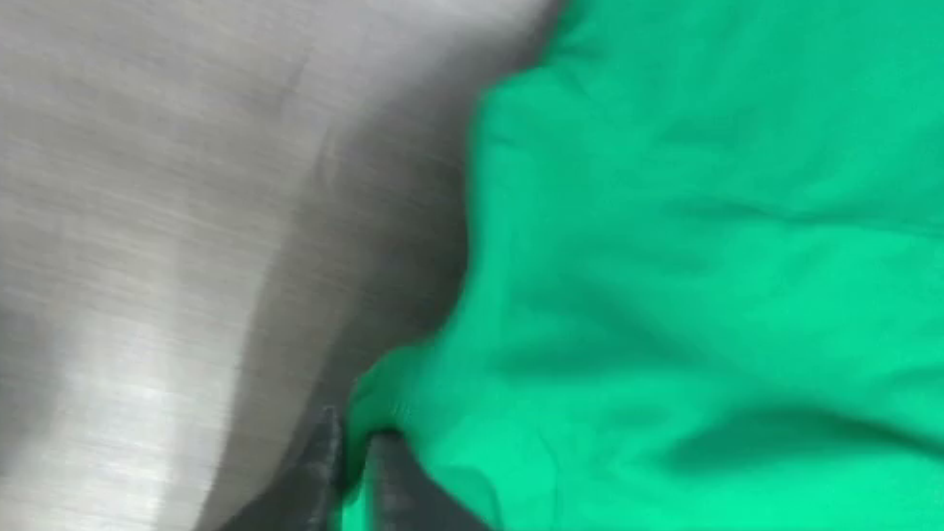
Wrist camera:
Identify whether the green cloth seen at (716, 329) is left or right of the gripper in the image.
right
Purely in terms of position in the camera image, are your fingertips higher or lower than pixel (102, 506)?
higher
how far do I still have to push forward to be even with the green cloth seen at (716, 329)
0.06 metres
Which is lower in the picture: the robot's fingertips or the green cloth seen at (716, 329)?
the robot's fingertips
